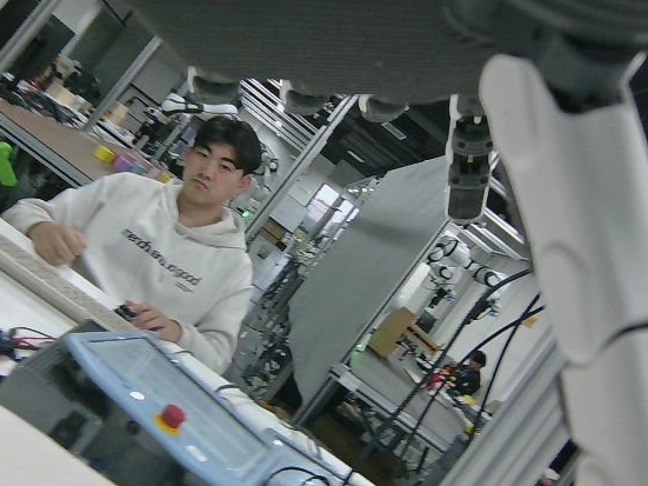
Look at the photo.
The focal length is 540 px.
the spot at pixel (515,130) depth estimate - 0.089 m
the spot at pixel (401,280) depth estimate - 2.247 m
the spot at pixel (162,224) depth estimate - 1.466 m
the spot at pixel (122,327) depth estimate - 1.019 m
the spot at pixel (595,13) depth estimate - 0.073 m
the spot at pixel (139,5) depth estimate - 0.097 m
